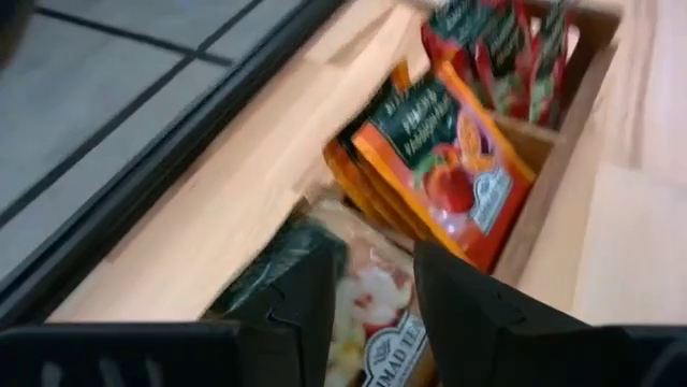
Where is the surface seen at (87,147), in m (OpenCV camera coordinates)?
(-1.137, -0.216, 1.516)

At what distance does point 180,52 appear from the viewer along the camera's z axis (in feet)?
6.172

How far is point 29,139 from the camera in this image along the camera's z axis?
158.5 centimetres

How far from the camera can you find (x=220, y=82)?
0.813ft

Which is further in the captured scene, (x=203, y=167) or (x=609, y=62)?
(x=203, y=167)

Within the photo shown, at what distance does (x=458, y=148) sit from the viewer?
0.139 metres

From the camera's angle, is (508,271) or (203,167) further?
(203,167)

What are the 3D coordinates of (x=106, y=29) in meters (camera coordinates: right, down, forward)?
(-1.469, -1.028, 2.116)

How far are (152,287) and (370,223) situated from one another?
12.7 centimetres

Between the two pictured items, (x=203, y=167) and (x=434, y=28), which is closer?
(x=434, y=28)

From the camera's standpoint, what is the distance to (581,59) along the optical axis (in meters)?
0.183

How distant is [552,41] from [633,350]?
0.161m

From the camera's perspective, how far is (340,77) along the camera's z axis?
0.265 metres

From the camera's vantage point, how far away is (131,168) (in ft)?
0.685

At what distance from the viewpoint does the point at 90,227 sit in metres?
0.186

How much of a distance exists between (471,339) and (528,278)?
0.115 metres

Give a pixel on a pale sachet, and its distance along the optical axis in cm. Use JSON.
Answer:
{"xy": [369, 316], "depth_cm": 11.7}

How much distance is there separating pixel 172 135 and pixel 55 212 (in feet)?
4.916
